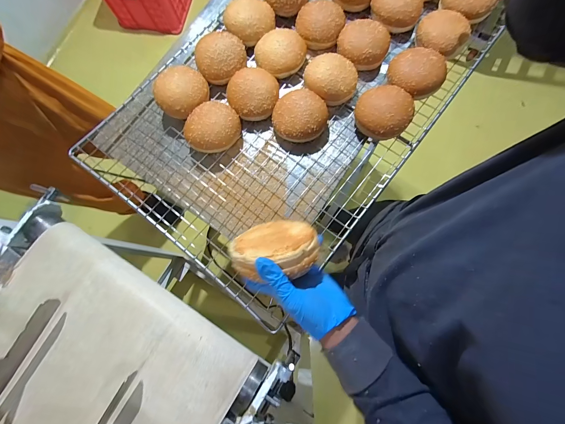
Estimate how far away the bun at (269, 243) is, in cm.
34.8
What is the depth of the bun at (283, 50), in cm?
58.4
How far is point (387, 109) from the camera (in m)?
0.508
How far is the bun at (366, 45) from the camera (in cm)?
57.6
